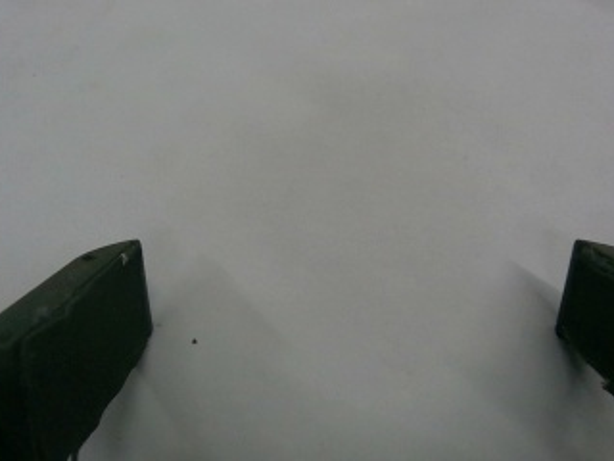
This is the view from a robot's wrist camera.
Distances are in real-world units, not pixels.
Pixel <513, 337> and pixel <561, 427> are 2.0 centimeters apart.
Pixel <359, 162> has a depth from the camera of 11.4 centimeters.
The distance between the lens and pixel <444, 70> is 12.9 centimeters.
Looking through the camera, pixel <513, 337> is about 9.3 centimeters away.
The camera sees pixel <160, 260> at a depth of 10.3 centimeters.
